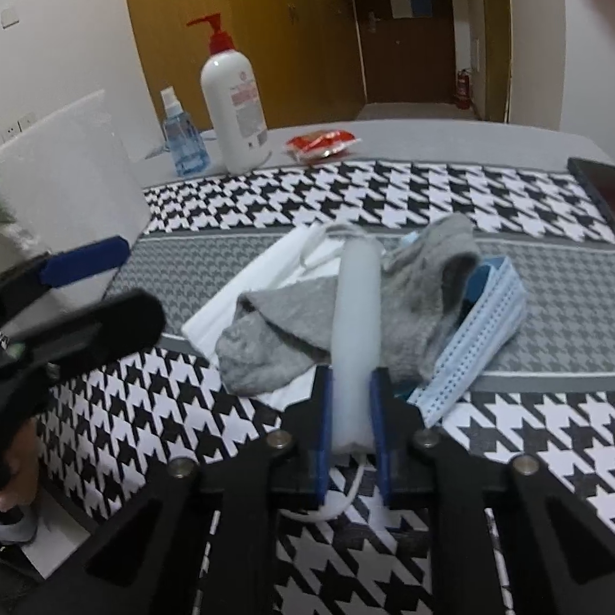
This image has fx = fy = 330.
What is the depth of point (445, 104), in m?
3.110
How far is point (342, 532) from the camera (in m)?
0.101
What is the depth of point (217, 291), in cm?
20.8
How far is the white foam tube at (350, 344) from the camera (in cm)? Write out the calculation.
Real span ≈ 2.1 cm
Edges: (330, 343), (380, 346)
Apparent span = √((380 − 330)² + (346 − 343)²) = 50 px
Depth = focal length × real span / apparent span = 330 × 2.1 / 50 = 13.9 cm
